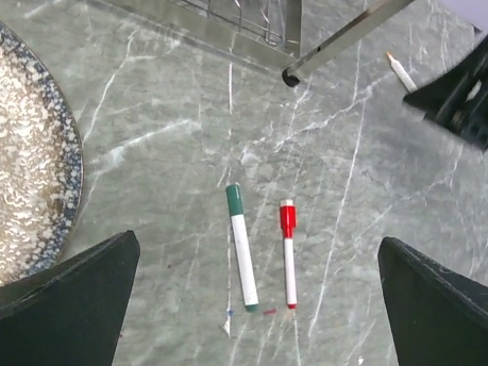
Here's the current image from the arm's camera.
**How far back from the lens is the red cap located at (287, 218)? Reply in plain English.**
44.2 cm or so.

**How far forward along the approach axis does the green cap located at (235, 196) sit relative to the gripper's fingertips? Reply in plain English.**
Around 17.8 cm forward.

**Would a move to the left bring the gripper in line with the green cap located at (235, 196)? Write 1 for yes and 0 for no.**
1

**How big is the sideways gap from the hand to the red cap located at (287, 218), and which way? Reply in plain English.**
I'd say 1.7 cm right.

